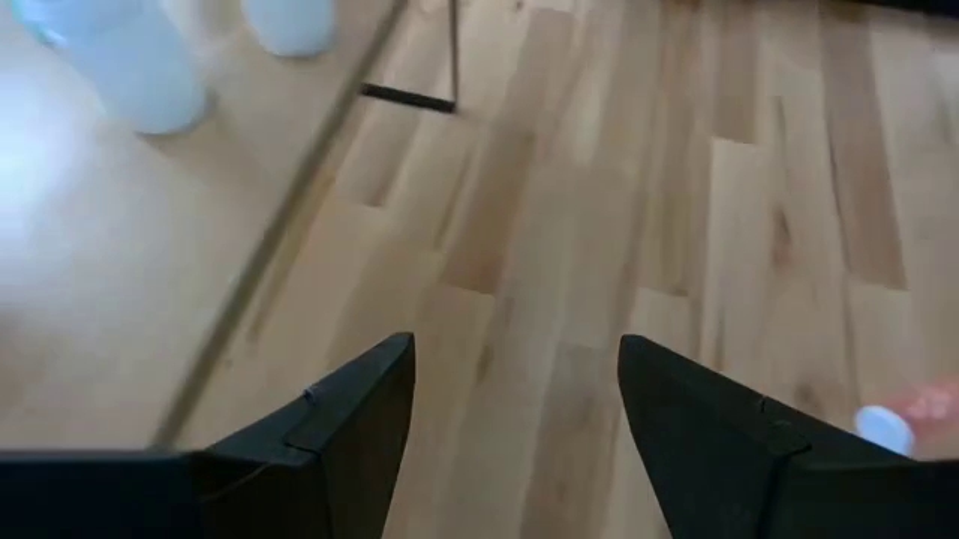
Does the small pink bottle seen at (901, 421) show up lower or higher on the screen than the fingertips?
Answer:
The small pink bottle seen at (901, 421) is lower in the 2D image.
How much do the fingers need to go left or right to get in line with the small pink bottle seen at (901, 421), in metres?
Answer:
About 0.218 m to the right, I think.
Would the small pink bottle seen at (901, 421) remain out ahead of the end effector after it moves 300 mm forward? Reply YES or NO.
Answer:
NO.
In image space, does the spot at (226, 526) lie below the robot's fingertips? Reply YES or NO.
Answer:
YES.
